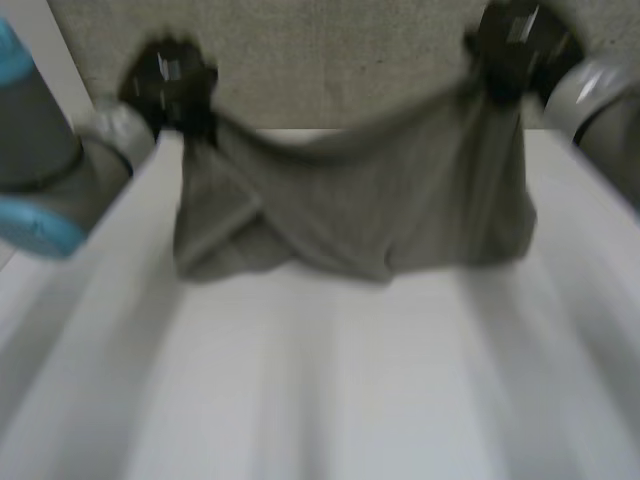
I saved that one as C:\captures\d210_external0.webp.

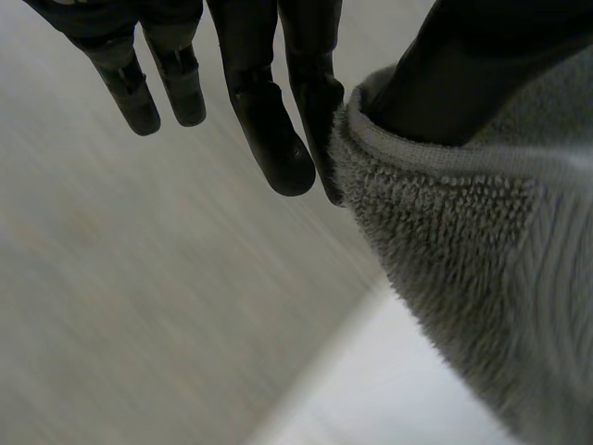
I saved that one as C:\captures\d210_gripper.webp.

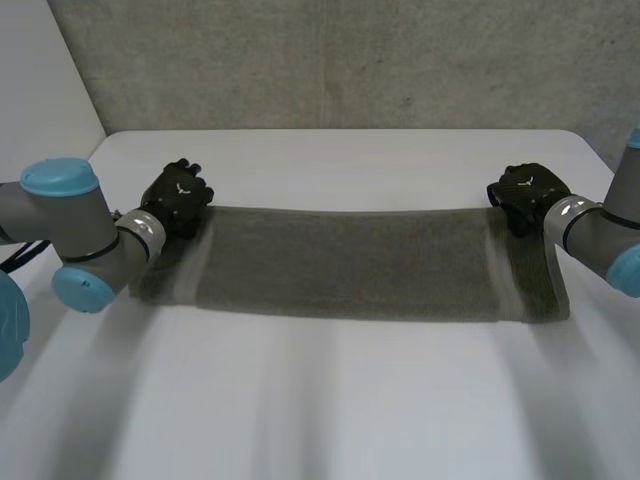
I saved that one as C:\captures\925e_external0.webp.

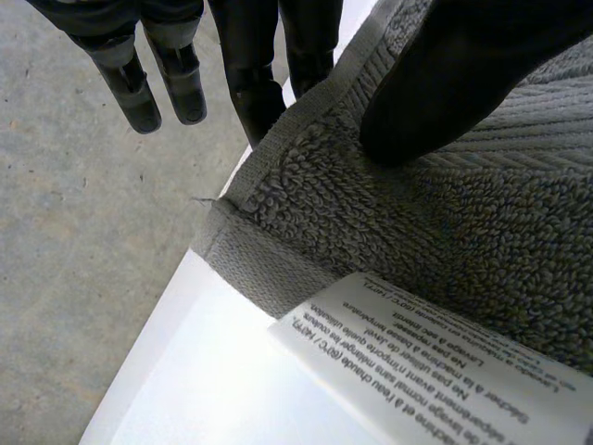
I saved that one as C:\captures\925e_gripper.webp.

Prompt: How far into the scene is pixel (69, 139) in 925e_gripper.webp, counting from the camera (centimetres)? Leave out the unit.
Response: 43.1

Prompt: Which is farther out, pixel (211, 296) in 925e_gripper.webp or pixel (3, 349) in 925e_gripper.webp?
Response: pixel (3, 349) in 925e_gripper.webp

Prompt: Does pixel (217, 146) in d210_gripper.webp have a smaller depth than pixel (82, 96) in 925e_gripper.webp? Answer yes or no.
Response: no

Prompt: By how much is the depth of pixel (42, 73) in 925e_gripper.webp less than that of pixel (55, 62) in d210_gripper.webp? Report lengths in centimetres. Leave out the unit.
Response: 8.2

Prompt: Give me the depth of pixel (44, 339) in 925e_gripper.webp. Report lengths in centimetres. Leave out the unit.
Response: 42.9

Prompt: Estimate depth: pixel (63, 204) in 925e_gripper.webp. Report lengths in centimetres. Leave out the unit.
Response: 43.1

